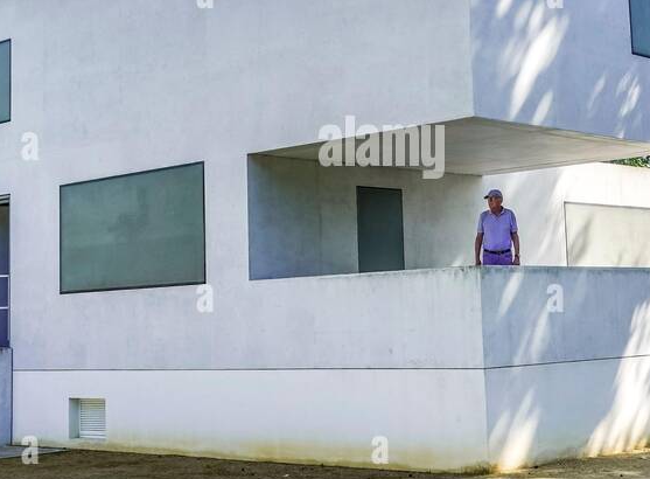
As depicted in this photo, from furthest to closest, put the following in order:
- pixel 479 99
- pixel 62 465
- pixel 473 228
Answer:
pixel 473 228
pixel 62 465
pixel 479 99

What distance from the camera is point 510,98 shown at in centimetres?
1316

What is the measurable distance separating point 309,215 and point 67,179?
438 centimetres

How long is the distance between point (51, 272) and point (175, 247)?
294cm

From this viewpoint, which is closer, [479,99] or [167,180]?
[479,99]

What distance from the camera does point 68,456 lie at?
1623 cm

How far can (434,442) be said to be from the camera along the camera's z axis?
12460 millimetres

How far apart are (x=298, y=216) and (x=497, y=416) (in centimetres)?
469

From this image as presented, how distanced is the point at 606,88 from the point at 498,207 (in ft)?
7.85

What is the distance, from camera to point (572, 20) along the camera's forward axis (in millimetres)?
14317

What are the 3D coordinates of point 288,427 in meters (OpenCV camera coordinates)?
(-0.46, 2.41, 14.19)

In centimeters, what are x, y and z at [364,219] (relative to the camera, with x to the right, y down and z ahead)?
(61, -31, 1646)

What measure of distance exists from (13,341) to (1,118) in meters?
3.81

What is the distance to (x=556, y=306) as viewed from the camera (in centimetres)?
1308

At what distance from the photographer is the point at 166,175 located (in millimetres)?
16073

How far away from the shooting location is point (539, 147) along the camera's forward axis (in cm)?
1568

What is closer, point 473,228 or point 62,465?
point 62,465

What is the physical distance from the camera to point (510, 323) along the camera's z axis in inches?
487

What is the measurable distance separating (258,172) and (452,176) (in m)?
4.22

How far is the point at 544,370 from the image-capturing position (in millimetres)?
12818

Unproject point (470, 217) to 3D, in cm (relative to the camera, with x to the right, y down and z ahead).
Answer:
(245, -37, 1813)

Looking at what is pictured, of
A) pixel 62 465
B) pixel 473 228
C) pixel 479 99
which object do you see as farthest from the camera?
pixel 473 228
